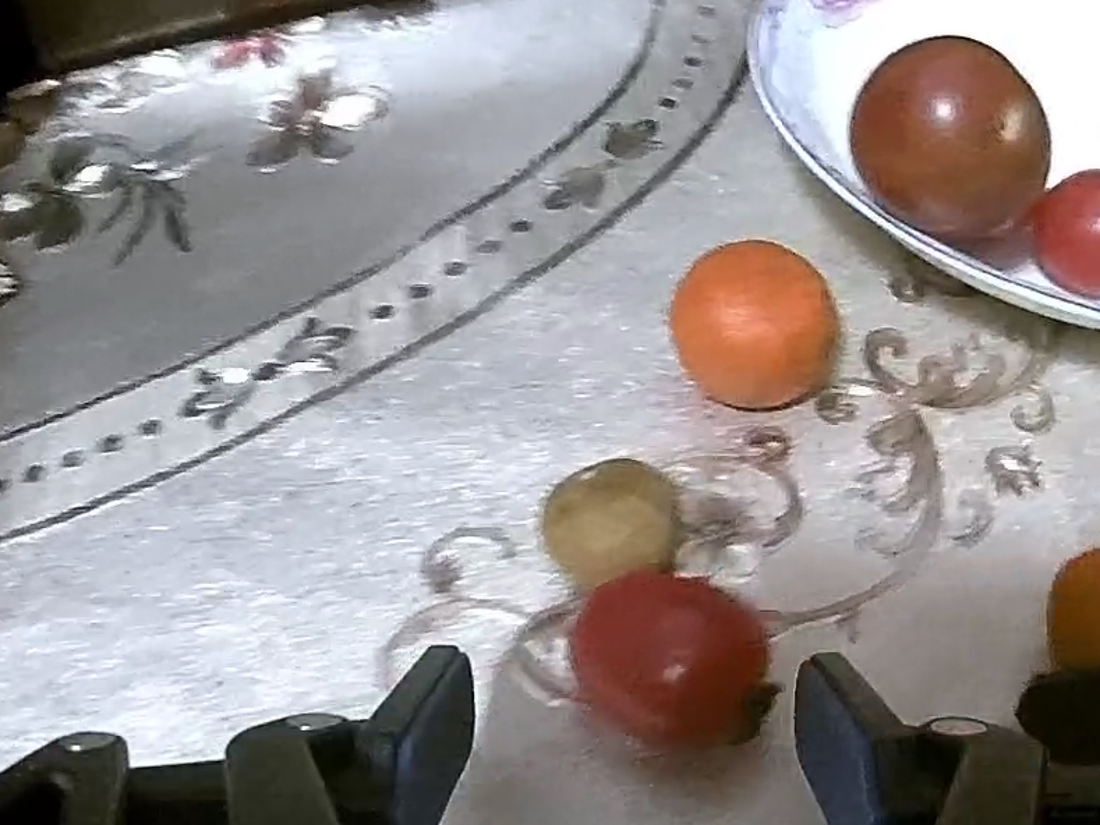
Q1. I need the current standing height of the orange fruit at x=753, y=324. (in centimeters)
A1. 2.6

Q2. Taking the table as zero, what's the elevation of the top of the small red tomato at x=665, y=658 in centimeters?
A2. 2.4

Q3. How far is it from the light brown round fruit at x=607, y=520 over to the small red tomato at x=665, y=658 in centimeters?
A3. 2.9

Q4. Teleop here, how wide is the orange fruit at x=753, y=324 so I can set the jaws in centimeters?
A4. 3.3

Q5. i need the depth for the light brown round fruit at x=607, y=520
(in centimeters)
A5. 18.0

